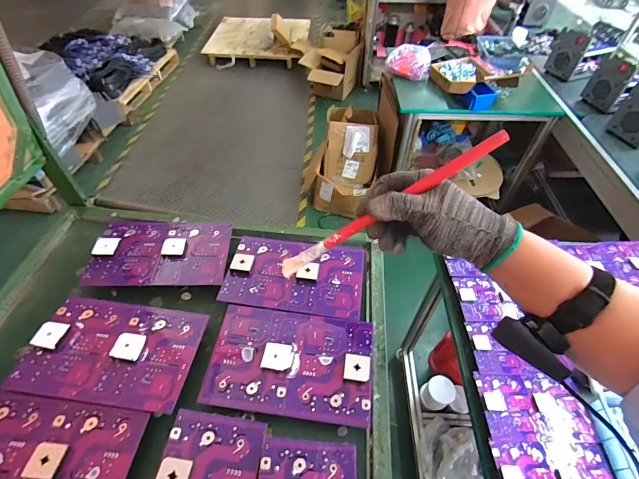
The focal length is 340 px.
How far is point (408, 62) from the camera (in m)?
1.565
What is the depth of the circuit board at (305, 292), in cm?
51.8
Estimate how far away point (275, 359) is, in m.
0.419
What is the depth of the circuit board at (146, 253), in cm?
53.1
